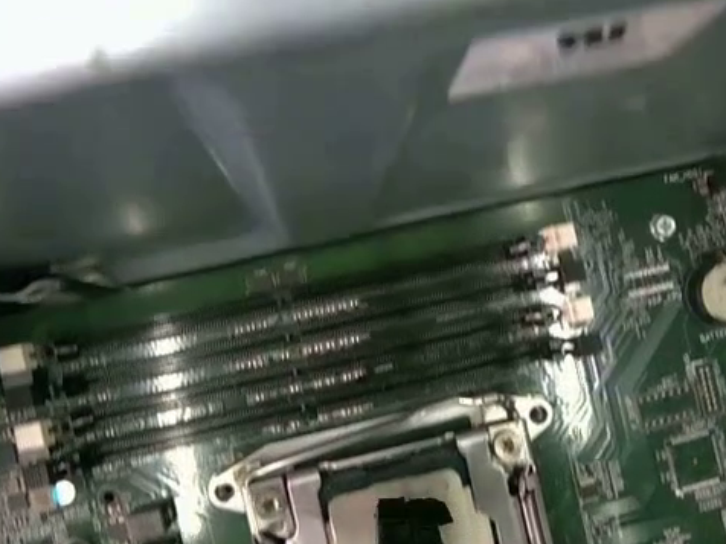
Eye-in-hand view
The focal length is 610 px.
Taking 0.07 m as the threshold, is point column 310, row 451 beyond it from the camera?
yes
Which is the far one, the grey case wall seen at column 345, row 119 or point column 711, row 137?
point column 711, row 137
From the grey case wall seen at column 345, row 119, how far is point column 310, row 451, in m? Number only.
0.11
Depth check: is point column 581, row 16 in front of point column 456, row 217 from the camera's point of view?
yes
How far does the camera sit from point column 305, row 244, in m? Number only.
0.17
